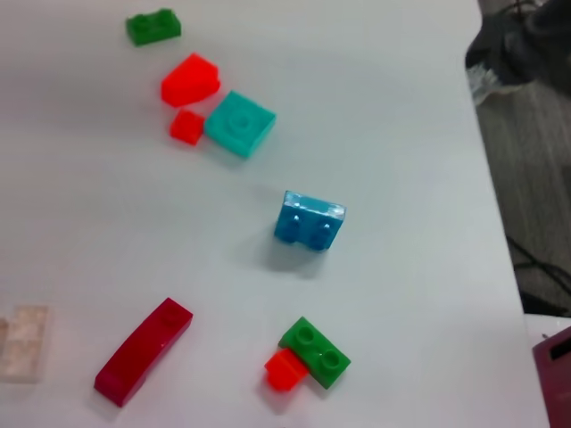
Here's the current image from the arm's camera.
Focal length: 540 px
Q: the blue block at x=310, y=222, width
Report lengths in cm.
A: 3.1 cm.
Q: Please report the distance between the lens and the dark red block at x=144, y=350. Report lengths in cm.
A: 23.9 cm.
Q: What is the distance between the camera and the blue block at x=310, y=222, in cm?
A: 27.4 cm.
